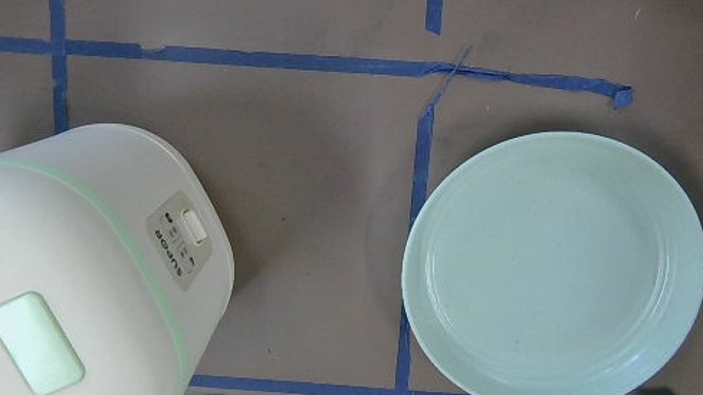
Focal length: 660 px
Query: Guess how far the green button is from the lens.
Result: The camera is 11.0 in from the green button.
Query: How long is the green button from one end to the other?
Result: About 1.7 in.
